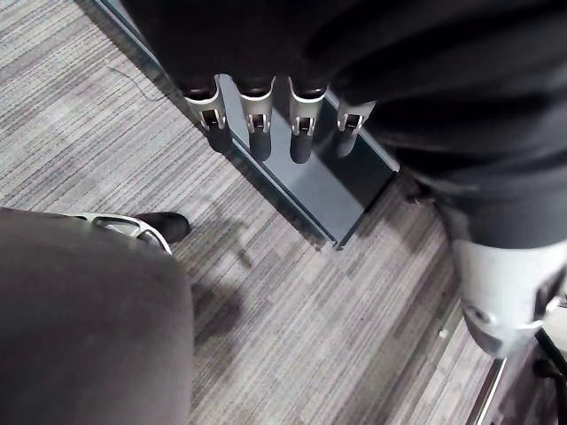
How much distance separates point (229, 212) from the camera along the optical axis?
63.4 centimetres

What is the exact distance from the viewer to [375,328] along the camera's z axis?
738 millimetres

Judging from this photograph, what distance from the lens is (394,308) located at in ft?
2.508

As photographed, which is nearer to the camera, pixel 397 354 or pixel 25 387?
pixel 25 387

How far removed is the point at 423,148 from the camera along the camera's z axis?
0.074 m

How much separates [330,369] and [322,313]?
5.50 inches

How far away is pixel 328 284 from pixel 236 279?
0.238 meters

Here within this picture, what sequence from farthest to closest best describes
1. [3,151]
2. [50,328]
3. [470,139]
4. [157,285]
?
[3,151]
[157,285]
[50,328]
[470,139]

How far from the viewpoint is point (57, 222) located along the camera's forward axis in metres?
0.170

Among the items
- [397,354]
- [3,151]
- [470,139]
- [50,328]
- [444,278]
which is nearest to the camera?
[470,139]

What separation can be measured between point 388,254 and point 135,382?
0.740m

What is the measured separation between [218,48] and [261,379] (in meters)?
0.687

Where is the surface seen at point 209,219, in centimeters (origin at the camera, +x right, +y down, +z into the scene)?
(-18.8, -0.3, 61.8)

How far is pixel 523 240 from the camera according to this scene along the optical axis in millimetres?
83

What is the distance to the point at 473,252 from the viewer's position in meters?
0.097

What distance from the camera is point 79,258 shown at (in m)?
0.130

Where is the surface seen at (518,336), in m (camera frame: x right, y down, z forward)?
(0.103, 0.053, 0.123)

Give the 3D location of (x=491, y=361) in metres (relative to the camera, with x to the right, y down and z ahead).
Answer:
(0.658, 0.465, 0.889)

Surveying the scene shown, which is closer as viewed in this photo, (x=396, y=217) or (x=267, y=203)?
(x=267, y=203)

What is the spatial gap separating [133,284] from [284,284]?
0.533m

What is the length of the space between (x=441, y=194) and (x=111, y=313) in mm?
138

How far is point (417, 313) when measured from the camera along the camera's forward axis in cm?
79.3

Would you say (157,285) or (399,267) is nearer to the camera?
(157,285)
